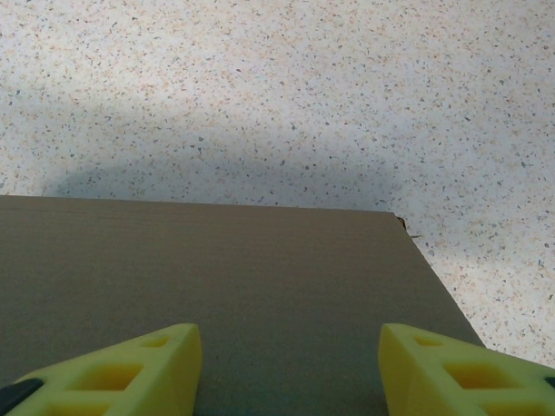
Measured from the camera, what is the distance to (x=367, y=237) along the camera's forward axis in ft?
0.624

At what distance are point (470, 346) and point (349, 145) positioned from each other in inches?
9.20

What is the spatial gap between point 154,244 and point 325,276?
0.084 metres

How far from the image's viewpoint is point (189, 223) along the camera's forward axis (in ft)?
0.652

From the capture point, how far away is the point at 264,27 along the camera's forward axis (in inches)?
12.44

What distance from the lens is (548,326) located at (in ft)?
0.856

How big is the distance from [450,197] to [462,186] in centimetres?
1.4

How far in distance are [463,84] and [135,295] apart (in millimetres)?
302

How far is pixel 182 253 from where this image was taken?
165 millimetres

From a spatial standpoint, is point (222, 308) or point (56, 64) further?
point (56, 64)

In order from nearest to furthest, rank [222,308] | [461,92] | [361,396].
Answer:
[361,396] < [222,308] < [461,92]

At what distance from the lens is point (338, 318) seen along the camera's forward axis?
0.404 ft

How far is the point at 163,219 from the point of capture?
205mm

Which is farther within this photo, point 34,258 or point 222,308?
point 34,258

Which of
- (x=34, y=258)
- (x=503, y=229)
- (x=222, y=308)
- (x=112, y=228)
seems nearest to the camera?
(x=222, y=308)

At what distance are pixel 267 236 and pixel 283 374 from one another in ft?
0.304

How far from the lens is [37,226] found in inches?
7.46

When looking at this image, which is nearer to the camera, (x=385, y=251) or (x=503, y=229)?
(x=385, y=251)

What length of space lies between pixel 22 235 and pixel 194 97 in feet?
0.581

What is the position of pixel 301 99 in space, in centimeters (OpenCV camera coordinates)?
(2.0, -9.2, 30.2)

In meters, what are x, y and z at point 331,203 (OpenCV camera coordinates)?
(0.043, -0.003, 0.285)

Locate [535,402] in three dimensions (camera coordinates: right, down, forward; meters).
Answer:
(0.042, 0.032, 0.056)

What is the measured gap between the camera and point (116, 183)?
295 mm
